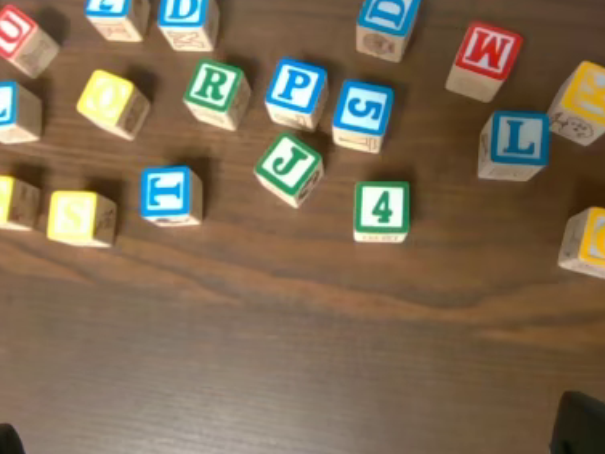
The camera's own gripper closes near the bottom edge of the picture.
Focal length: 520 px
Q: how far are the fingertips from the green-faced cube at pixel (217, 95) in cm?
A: Right now, the green-faced cube at pixel (217, 95) is 26.3 cm from the gripper tips.
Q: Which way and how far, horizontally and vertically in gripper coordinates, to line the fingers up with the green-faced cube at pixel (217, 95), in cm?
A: Aligning the claw with the green-faced cube at pixel (217, 95) in the gripper frame takes 3.4 cm to the left and 3.2 cm up.
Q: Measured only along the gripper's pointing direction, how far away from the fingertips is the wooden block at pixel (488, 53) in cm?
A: Looking down the gripper's axis, the fingertips are behind the wooden block at pixel (488, 53) by 24.7 cm.
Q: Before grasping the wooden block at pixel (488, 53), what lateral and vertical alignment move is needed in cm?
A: To face the wooden block at pixel (488, 53) head-on, the hand should translate 12.3 cm to the right and 5.7 cm up.
